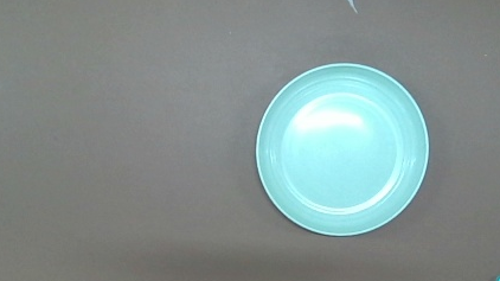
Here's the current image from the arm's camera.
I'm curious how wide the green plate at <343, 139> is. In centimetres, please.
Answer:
It's about 19.7 cm across.
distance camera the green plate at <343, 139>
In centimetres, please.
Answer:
It's roughly 54.3 cm from the lens.
